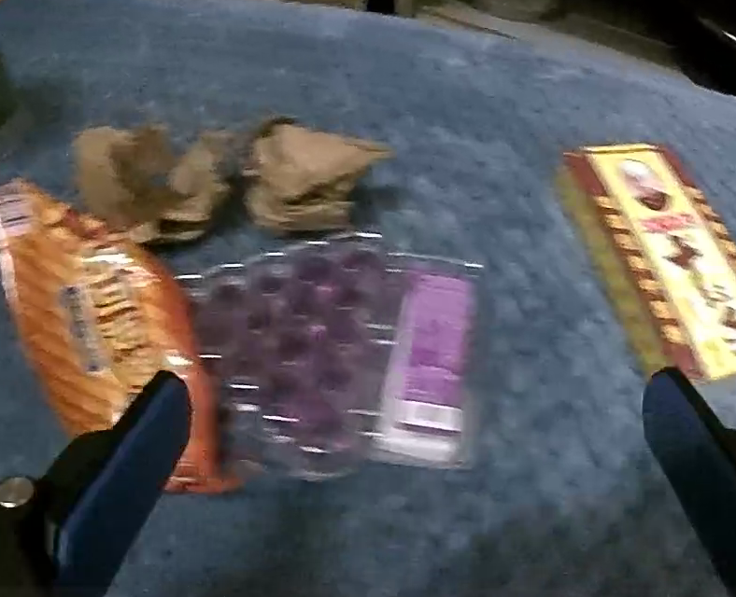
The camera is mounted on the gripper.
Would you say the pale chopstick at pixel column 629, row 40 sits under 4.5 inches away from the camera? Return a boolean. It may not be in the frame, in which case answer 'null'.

null

At which pixel can you see an orange wrapper, and how far away, in inches? It may not be in the frame, in which case answer 'null'.

column 95, row 304, 7.2 inches

Where in the image can you see a purple blister tray? It may not be in the frame, in which case answer 'null'.

column 338, row 341

